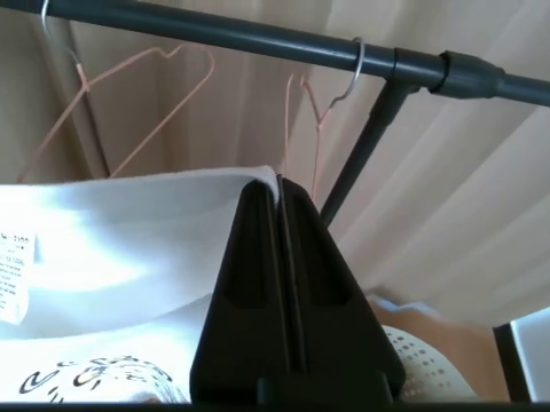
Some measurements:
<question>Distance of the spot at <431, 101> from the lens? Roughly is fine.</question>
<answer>658 mm</answer>
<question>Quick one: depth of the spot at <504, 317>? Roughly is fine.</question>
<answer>1443 mm</answer>
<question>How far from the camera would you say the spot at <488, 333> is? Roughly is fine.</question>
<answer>1545 mm</answer>
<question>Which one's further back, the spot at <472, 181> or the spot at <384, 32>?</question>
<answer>the spot at <472, 181></answer>
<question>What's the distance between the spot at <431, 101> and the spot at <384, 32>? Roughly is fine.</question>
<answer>152 mm</answer>
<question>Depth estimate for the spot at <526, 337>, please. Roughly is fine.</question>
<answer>1405 mm</answer>
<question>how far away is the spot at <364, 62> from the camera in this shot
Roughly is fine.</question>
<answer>296 mm</answer>
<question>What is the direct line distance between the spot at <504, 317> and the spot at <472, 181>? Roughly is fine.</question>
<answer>883 mm</answer>
